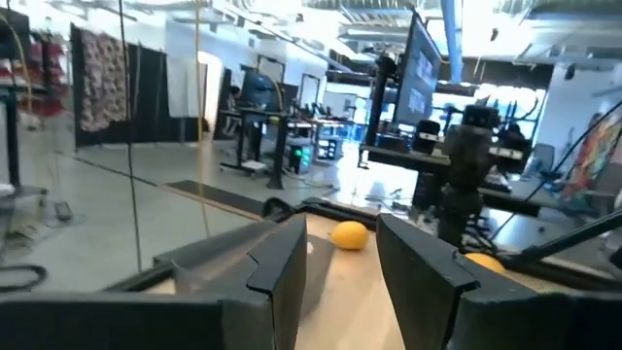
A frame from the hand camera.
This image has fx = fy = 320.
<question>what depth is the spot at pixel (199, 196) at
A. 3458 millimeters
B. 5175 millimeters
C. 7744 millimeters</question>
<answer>A.</answer>
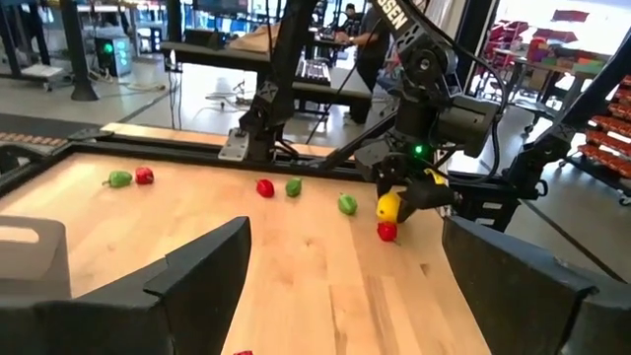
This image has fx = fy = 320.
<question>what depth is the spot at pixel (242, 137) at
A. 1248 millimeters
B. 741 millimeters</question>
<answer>B.</answer>
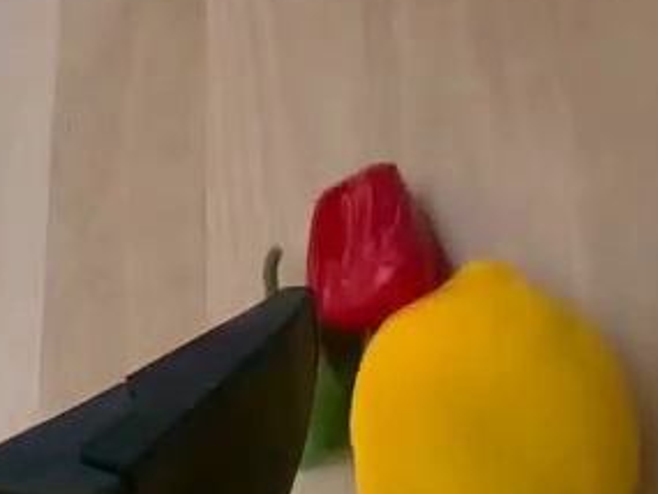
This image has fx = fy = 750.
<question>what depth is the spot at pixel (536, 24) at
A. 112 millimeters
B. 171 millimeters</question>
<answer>B.</answer>
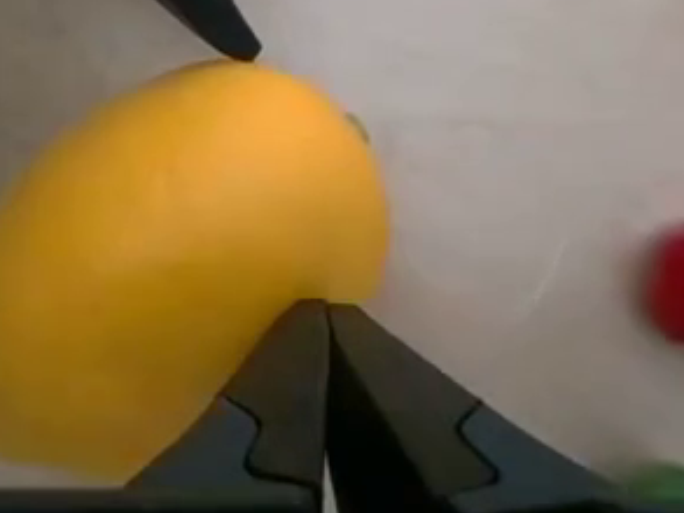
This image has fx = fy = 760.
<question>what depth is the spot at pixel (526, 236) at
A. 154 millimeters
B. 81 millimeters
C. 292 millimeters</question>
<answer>A.</answer>
